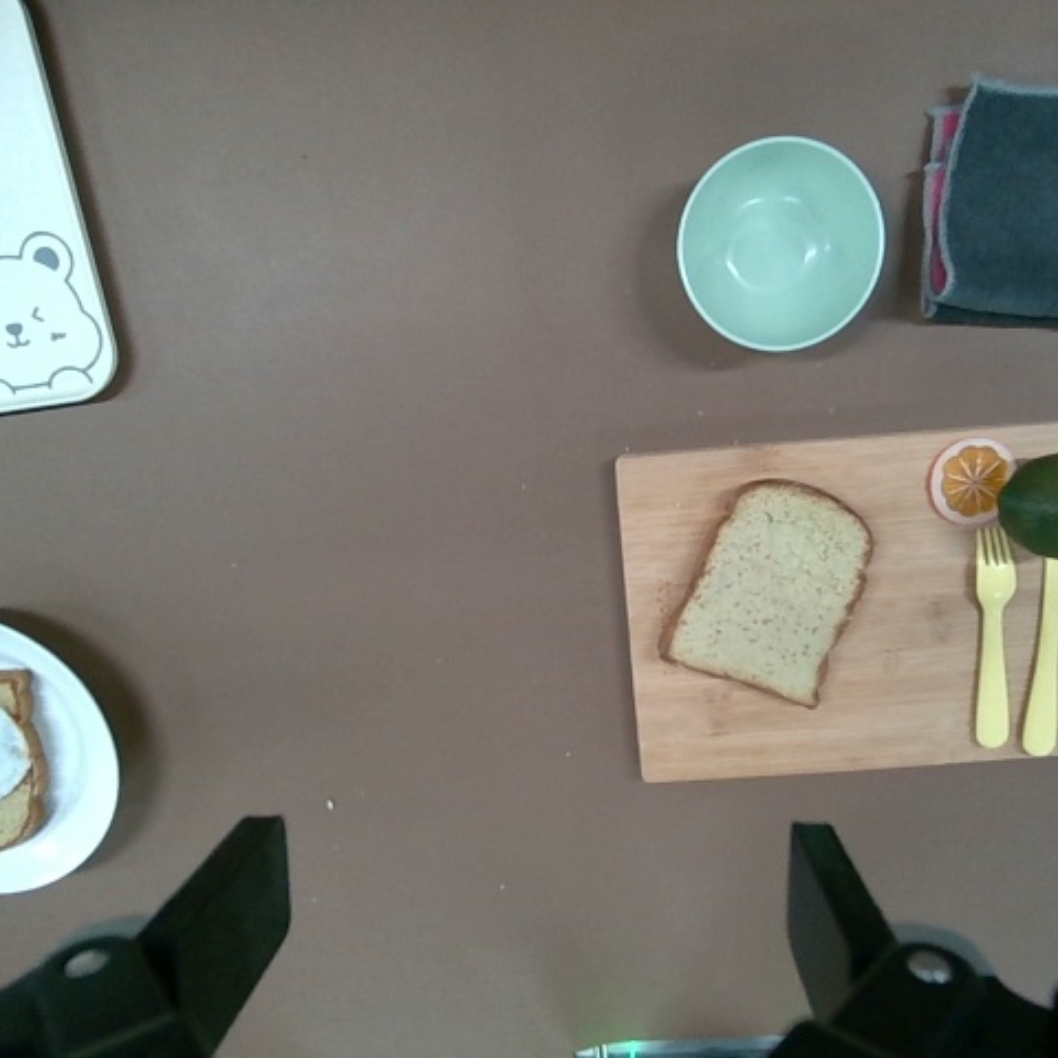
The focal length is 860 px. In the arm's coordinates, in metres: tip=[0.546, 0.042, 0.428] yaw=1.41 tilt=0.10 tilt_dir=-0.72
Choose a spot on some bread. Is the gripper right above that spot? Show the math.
Bread: pixel (761, 618)
Spot straight below the gripper: (613, 495)
Gap right in the image ≈ 0.101 m
Gap up in the image ≈ -0.083 m
Image right, in the arm's axes = (cos(yaw), sin(yaw)) = (cos(1.41), sin(1.41)) = (0.160, 0.987)
Image up, in the arm's axes = (-sin(yaw), cos(yaw)) = (-0.987, 0.160)
Move = gap right × image right + gap up × image up = 0.101 × (0.160, 0.987) + (-0.083) × (-0.987, 0.160) = (0.098, 0.086) m
New position = tip + move = (0.546, 0.042) + (0.098, 0.086) = (0.644, 0.128) m
Distance to move = √(0.098² + 0.086²) = 0.130 m
Lined up (within 0.02 m)? 0.130 ≥ 0.02, so no
